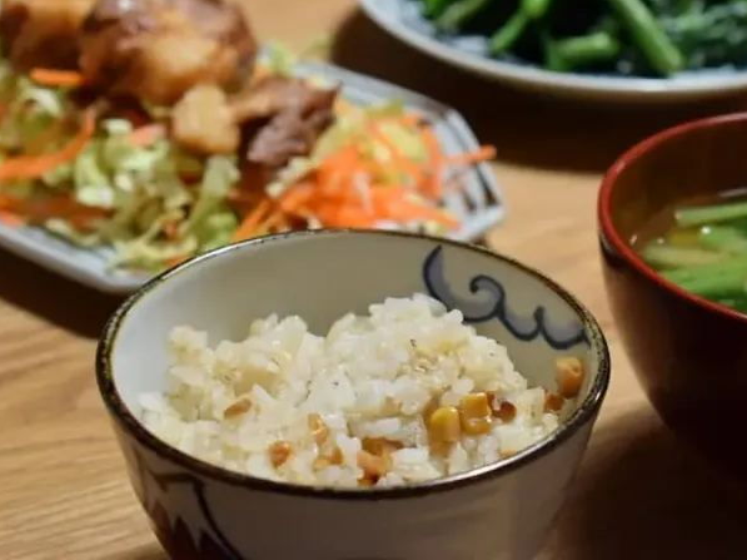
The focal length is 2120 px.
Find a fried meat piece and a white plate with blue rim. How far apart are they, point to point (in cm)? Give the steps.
Fried meat piece: pixel (164, 39), depth: about 67.7 cm
White plate with blue rim: pixel (471, 53), depth: about 76.0 cm
Offset in the image plane: about 9.9 cm
Depth offset = 76.0 - 67.7 = 8.3 cm
Distance = sqrt(offset in the image plane^2 + depth offset^2) = sqrt(9.9^2 + 8.3^2) = 12.9 cm
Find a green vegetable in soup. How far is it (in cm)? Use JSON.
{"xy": [742, 209], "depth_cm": 57.8}
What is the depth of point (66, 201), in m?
0.661
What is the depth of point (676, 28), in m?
0.756
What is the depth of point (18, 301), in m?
0.634
